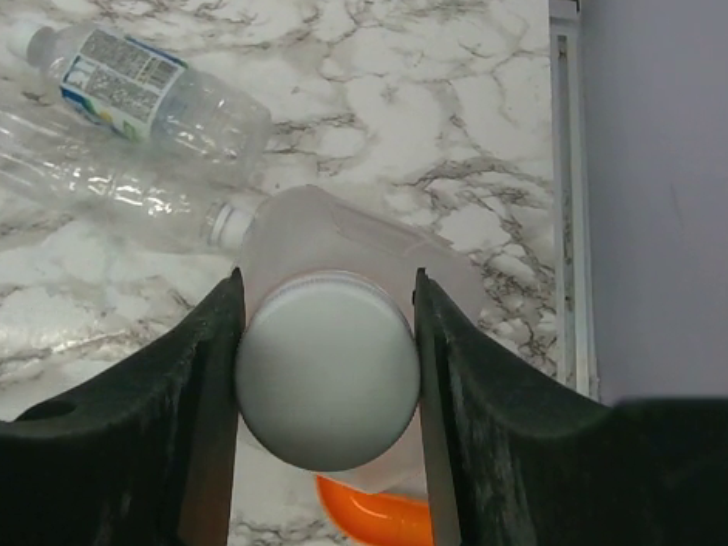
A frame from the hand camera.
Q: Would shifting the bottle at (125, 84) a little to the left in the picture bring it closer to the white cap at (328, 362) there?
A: No
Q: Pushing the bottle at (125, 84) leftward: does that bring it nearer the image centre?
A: No
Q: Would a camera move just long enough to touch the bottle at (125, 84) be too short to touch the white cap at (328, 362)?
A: No
